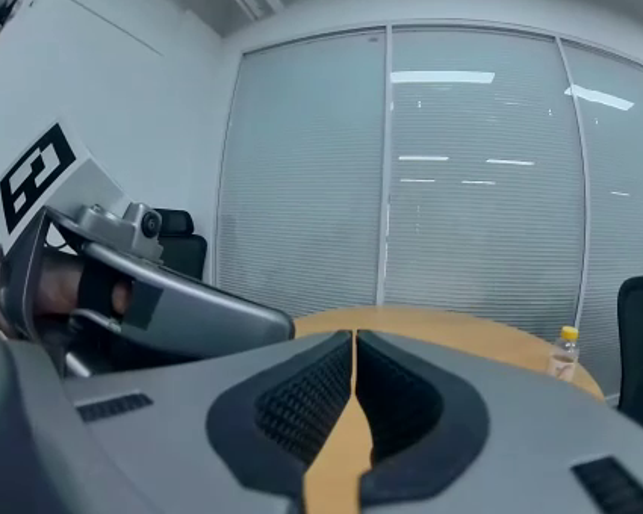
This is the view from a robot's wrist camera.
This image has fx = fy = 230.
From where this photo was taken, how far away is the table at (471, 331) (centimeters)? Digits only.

76.5

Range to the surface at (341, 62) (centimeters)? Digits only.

108.3

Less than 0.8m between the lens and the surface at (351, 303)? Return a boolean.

False

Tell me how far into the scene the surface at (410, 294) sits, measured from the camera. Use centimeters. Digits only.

111.7

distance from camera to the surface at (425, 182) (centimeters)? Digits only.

102.3

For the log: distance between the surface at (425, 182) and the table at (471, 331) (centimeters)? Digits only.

72.5

